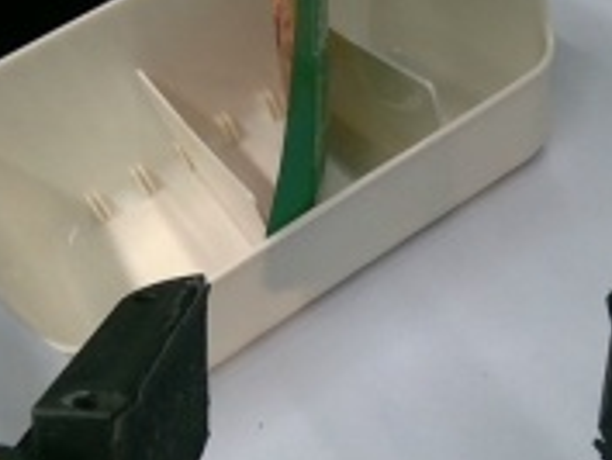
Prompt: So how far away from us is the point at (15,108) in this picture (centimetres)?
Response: 33.4 cm.

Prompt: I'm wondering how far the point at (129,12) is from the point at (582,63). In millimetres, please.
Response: 212 mm.

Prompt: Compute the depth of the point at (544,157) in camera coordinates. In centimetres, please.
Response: 32.5 cm.

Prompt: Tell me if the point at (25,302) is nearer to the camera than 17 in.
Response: Yes.

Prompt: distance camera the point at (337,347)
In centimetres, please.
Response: 28.9 cm.

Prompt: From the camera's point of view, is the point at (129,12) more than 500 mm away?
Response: No.

